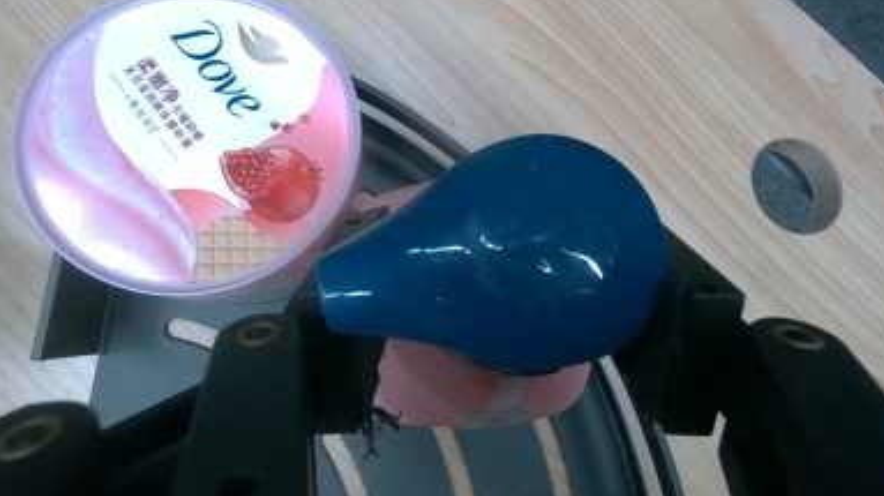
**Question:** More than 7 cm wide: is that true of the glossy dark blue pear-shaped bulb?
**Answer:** no

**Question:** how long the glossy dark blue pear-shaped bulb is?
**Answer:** 5.2 cm

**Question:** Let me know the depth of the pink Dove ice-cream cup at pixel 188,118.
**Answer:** 14.4 cm

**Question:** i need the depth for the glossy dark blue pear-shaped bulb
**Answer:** 7.2 cm

